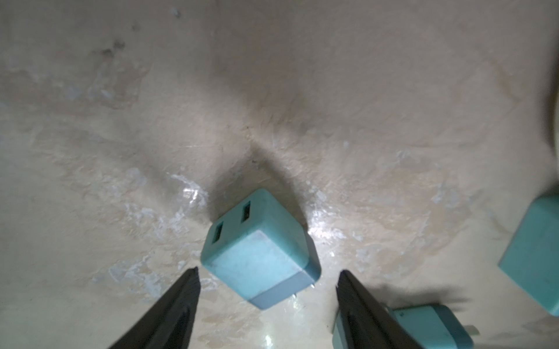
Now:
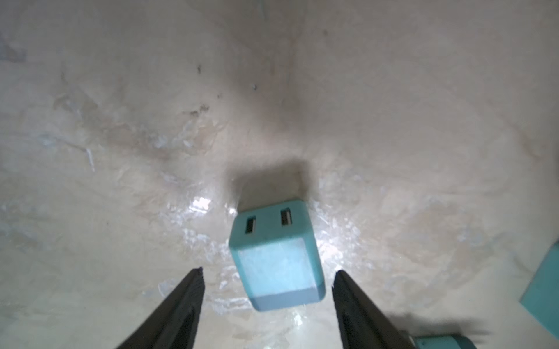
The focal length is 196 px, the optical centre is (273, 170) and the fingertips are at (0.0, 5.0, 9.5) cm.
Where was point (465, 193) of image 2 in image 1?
[439, 146]
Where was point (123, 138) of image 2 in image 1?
[25, 89]
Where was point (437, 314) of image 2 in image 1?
[415, 283]
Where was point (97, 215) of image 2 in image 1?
[17, 190]
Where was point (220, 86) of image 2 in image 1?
[133, 14]
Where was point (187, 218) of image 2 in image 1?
[125, 190]
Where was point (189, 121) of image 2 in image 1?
[103, 64]
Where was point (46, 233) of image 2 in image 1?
out of view
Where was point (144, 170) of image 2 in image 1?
[61, 131]
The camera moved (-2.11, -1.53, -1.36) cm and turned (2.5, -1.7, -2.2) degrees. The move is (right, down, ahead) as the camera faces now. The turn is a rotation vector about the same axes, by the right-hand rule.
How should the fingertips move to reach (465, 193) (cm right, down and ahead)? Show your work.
Same point in image 1: (439, 146)
Lens distortion: small
With the camera's turn undone = (439, 146) rotated by (-2.5, 1.7, 2.2) degrees = (449, 161)
Disparity in y = 161 − 193 = -32 px
Pixels from centre = 161 − 170 = -9 px
Depth = (focal length × move down − pixels from centre × move ahead) / disparity = (196 × (-1.53) − (-9) × (-1.36)) / (-32) = (-299.88 − 12.24) / (-32) = -312.12 / (-32) = 9.8 cm
Right of the camera ≈ 9.7 cm
Down from the camera ≈ 1.1 cm
From the fingertips = (right, down, depth) − fingertips = (9.7, 1.1, 9.8) − (0.0, 5.0, 9.5) = (9.7, -3.9, 0.3) cm
Would closing now pinch that exact spot? no
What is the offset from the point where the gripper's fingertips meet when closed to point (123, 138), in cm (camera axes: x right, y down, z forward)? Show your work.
Same point in image 1: (25, 89)
Lens distortion: small
With the camera's turn undone = (25, 89) rotated by (-2.5, 1.7, 2.2) degrees = (47, 93)
Disparity in x = 47 − 123 = -76 px
Pixels from centre = 47 − 273 = -226 px
Depth = (focal length × move right − pixels from centre × move ahead) / disparity = (196 × (-2.11) − (-226) × (-1.36)) / (-76) = (-413.56 − 307.36) / (-76) = -720.92 / (-76) = 9.5 cm
Right of the camera = (x − centre x) × depth / focal length = (123 − 273) × 9.5 / 196 = -7.3 cm
Down from the camera = (y − centre y) × depth / focal length = (138 − 170) × 9.5 / 196 = -1.6 cm
From the fingertips = (right, down, depth) − fingertips = (-7.3, -1.6, 9.5) − (0.0, 5.0, 9.5) = (-7.3, -6.6, 0.0) cm
Would closing now pinch that exact spot? no
